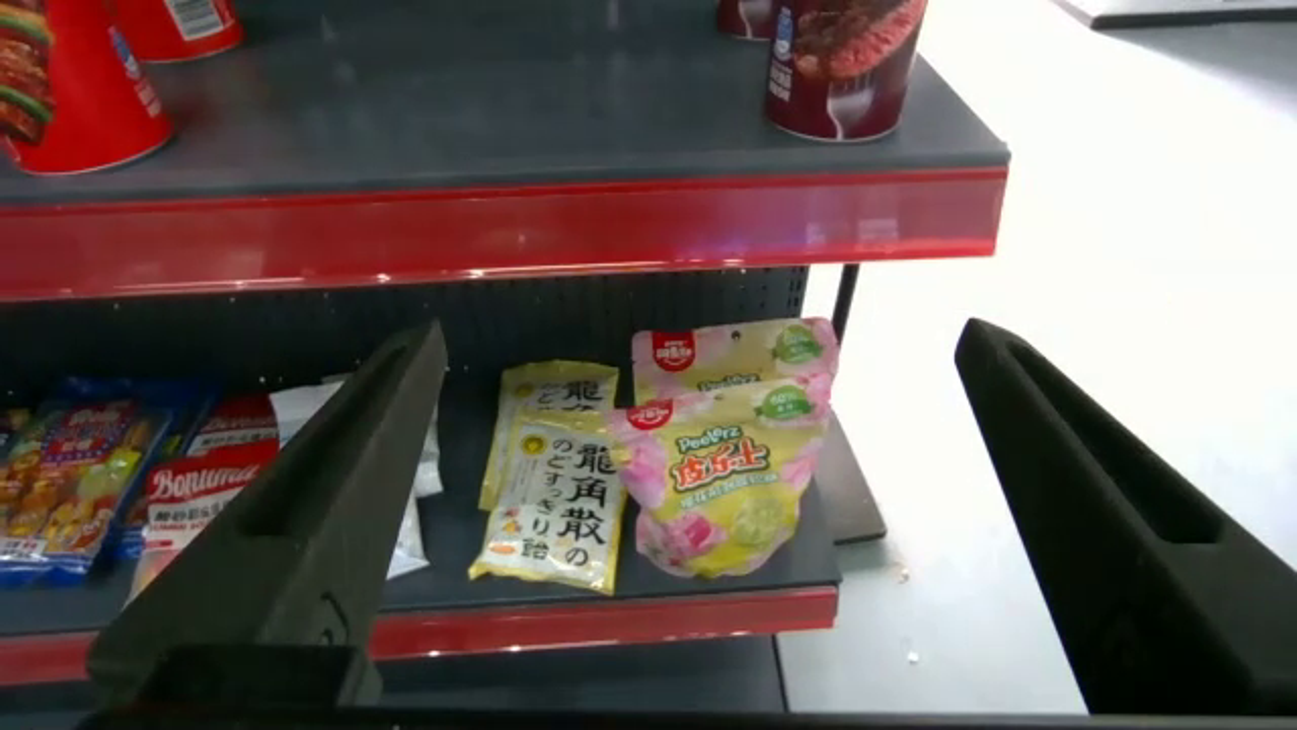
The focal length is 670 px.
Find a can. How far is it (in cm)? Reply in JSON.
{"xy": [844, 47], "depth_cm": 28.0}
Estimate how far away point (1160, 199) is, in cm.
213.3
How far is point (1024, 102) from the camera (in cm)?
259.6
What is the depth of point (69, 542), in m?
0.618
